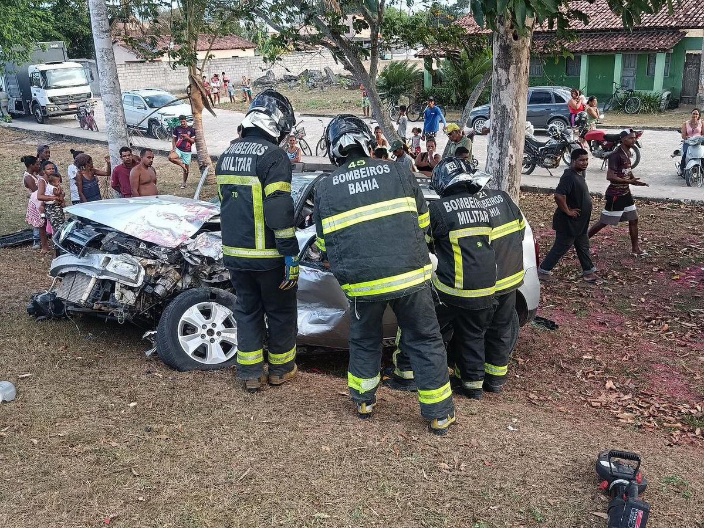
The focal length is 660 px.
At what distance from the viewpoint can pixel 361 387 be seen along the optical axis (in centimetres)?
420

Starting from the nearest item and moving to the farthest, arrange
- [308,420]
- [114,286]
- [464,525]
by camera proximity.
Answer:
[464,525]
[308,420]
[114,286]

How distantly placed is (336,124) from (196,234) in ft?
5.91

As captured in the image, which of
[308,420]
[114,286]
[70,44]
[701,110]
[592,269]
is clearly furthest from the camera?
[70,44]

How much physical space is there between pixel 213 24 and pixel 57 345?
11857 millimetres

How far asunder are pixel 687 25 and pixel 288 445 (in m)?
27.0

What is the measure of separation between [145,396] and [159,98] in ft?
71.1

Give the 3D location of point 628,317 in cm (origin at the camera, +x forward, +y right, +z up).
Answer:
(680, 285, -55)

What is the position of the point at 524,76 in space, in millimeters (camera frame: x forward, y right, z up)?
(7574, 1986, 2154)

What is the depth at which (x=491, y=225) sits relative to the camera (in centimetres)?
449

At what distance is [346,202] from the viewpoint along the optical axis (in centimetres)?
391

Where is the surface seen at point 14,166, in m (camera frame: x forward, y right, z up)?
(17.98, -9.20, 2.67)

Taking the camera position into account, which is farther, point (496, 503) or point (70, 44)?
point (70, 44)

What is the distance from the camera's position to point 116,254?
515 centimetres

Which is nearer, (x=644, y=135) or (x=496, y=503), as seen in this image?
(x=496, y=503)

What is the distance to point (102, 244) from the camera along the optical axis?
17.5 ft

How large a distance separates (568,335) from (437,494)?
338 cm

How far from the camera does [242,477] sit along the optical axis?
12.0ft

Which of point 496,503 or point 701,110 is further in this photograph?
point 701,110

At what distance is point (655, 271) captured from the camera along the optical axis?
8.01 m

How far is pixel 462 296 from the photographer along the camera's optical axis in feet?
14.7

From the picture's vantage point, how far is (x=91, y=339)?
5.68m

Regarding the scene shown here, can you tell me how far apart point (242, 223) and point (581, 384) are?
10.1 feet
